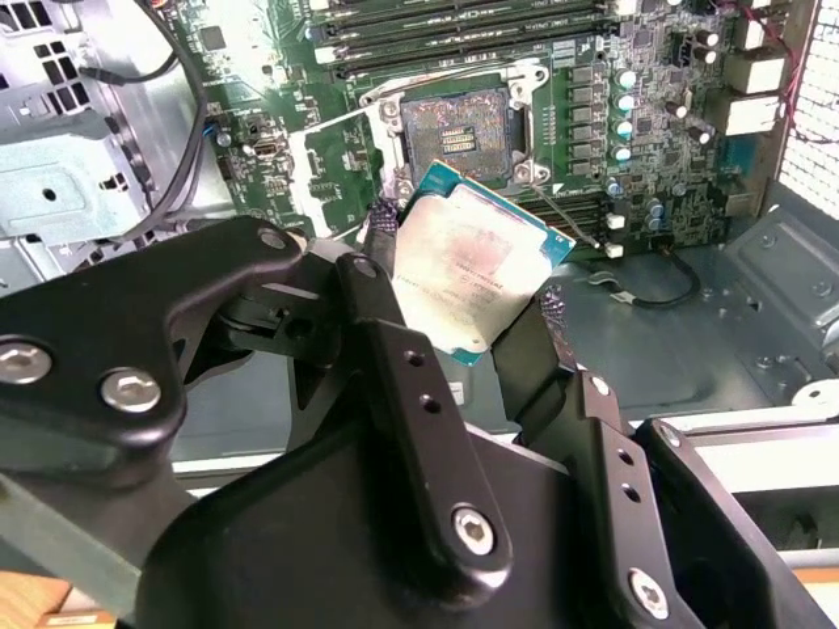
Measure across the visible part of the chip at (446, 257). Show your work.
Real size ~ 4.2 cm
Endpoints: (398, 229), (524, 304)
Size in the image = sqrt((524 - 398)**2 + (304 - 229)**2) = 147 px
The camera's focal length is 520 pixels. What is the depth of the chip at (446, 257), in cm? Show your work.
Distance from the camera = focal length * real size / size in the image = 520 * 4.2 / 147 = 14.9 cm
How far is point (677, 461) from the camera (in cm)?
10.4
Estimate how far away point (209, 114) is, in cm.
29.2
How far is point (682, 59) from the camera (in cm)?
26.5
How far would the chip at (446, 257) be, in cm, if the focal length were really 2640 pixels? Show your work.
Distance from the camera = focal length * real size / size in the image = 2640 * 4.2 / 147 = 75.4 cm
